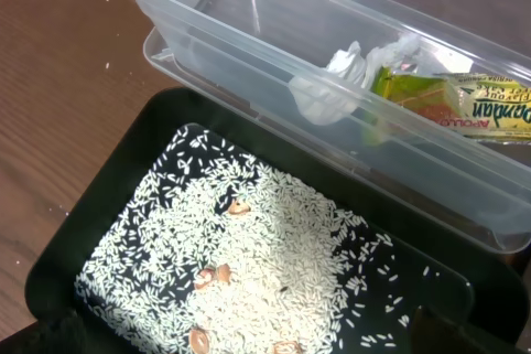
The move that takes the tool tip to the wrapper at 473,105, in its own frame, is 6.4in right, 0.9in up and 7.2in forward.
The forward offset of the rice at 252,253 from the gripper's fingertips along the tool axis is 5.7in.
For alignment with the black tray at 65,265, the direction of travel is left.
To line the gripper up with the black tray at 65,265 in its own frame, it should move 5.1in left and 3.4in down.
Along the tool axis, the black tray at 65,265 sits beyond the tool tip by 5.6in.
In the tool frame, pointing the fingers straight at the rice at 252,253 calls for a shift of 0.3in right and 3.0in down.
